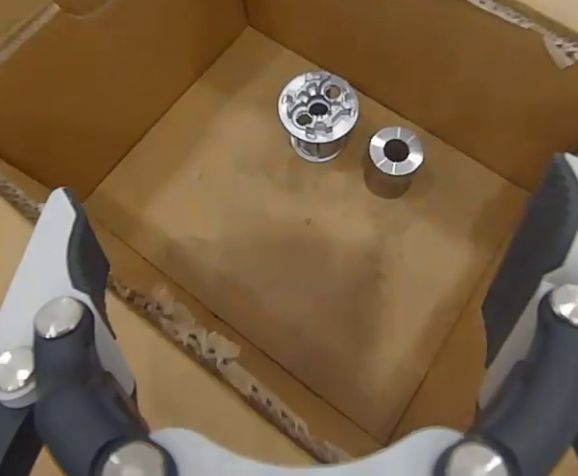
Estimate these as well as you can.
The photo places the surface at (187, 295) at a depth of 36 cm.
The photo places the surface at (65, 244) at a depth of 10 cm.
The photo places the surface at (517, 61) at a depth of 25 cm.
